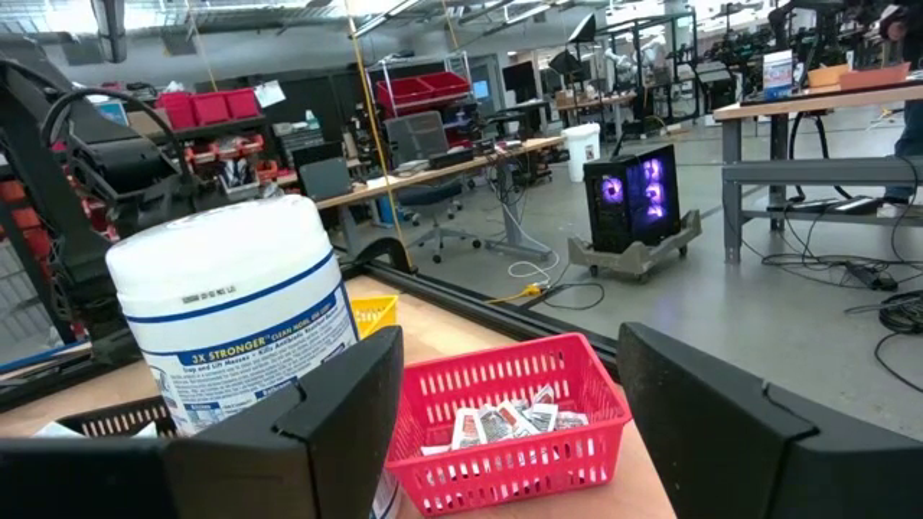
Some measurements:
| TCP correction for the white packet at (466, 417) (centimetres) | left by 1, then down by 17 |
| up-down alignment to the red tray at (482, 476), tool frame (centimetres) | down by 17 |
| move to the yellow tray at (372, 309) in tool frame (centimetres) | left by 11, then down by 18, then forward by 39 |
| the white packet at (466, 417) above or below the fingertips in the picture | below |
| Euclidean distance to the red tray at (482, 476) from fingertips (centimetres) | 21 |
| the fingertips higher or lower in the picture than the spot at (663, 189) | lower |
